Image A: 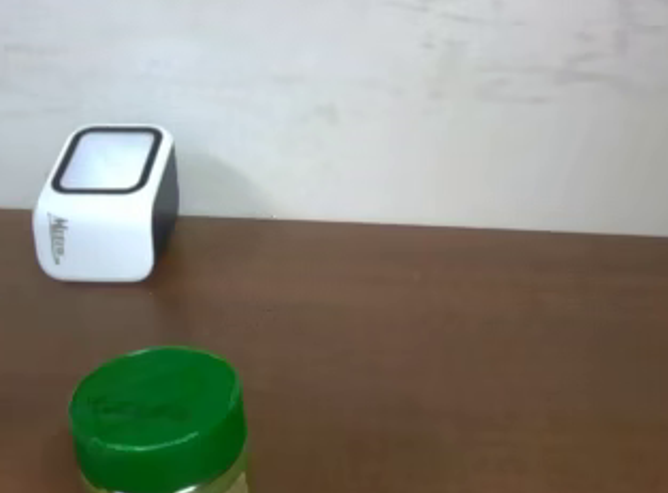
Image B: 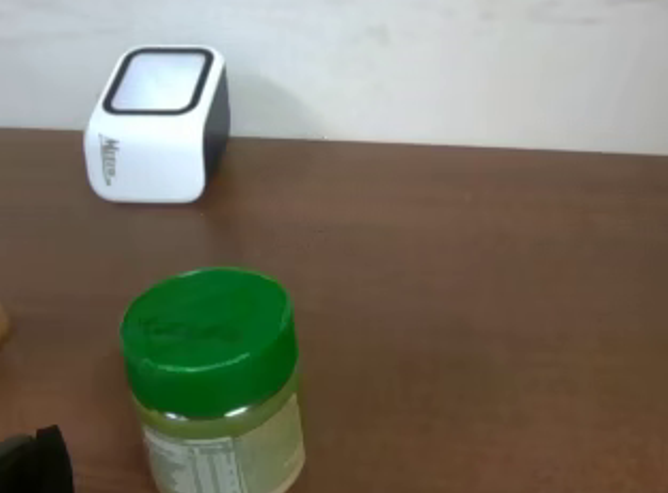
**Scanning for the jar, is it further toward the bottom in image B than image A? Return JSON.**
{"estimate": "no"}

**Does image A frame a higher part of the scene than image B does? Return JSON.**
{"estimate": "yes"}

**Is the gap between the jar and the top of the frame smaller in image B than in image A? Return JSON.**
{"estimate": "yes"}

